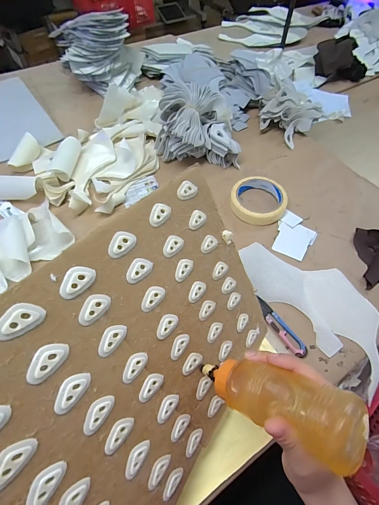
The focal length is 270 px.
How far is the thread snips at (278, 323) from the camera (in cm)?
38.2
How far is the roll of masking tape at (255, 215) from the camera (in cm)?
49.1
